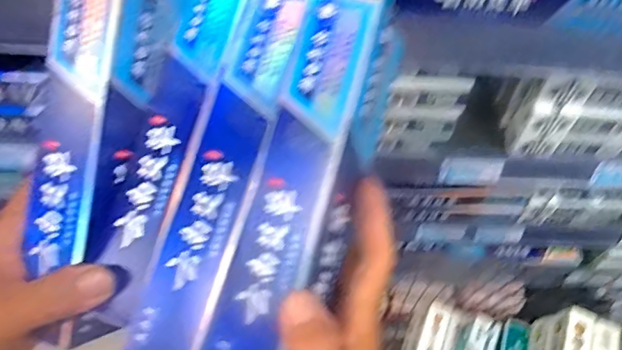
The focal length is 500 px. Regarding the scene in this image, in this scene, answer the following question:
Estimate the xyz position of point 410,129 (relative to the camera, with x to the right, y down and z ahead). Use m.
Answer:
(0.121, -0.054, 0.587)

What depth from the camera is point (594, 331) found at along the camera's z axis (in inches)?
28.66

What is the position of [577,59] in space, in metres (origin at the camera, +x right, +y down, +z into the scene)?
(0.267, -0.116, 0.471)

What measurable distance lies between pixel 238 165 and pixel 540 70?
36.7 cm

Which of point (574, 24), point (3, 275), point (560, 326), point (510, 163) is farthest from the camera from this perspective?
point (560, 326)

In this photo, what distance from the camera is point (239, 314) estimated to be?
0.868ft

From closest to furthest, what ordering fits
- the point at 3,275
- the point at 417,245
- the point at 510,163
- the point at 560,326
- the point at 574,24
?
the point at 3,275, the point at 574,24, the point at 510,163, the point at 560,326, the point at 417,245

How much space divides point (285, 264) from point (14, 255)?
6.14 inches

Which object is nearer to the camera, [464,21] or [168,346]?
[168,346]

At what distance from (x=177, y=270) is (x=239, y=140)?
77mm

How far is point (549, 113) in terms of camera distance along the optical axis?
554 mm

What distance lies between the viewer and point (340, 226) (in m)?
0.28

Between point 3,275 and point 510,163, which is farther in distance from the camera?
point 510,163

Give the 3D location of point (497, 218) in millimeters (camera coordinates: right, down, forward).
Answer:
(316, 73, 810)

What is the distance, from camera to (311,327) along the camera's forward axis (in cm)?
24.2

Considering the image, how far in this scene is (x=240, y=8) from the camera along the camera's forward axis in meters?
0.30

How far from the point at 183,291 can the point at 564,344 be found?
25.92 inches

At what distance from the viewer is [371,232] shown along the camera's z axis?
0.28 meters

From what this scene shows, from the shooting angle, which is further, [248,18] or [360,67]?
[248,18]

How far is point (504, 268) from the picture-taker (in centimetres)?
103.8

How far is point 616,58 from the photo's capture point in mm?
468

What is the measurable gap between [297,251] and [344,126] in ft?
0.22

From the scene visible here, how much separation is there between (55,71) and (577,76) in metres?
0.47
